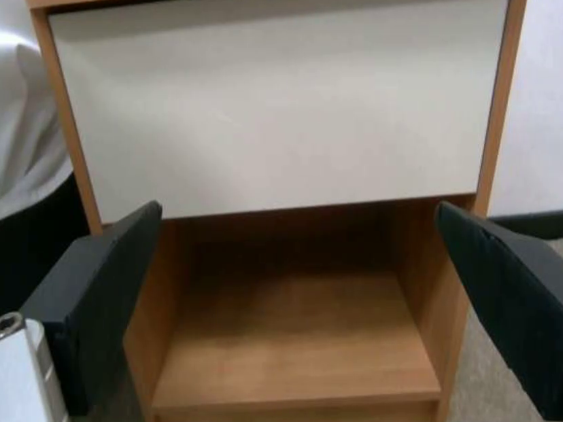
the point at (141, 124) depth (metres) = 0.28
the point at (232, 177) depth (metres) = 0.30
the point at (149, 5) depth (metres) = 0.24
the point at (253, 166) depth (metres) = 0.29
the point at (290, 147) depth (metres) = 0.29
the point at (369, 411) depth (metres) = 0.44
